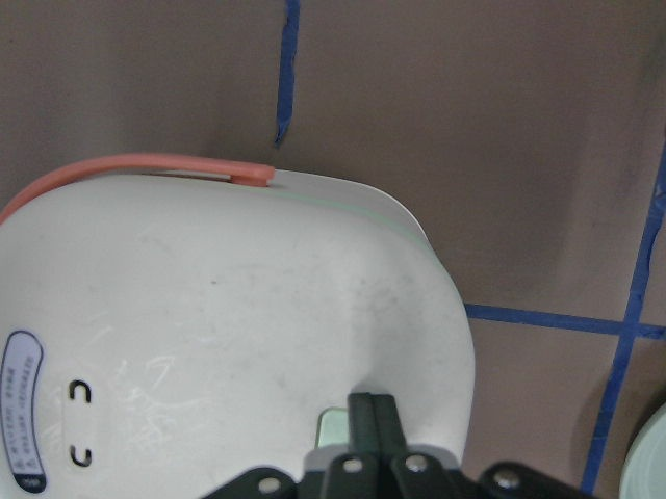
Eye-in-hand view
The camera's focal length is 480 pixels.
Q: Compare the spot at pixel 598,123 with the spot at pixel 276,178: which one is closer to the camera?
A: the spot at pixel 276,178
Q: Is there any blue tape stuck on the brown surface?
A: Yes, there are strips of blue tape on the brown surface.
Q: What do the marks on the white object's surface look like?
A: The white surface has faint scuffs, light scratches and a few greyish smudges.
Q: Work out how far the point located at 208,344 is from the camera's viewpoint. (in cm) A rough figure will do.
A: 15 cm
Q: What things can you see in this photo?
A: I can see a large white rounded object with a reddish-orange curved strip, a black gripper, strips of blue tape on a brown surface, and part of a pale round object at the right edge.
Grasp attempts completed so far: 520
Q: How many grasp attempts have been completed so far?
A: So far, 520 grasp attempts have been completed.
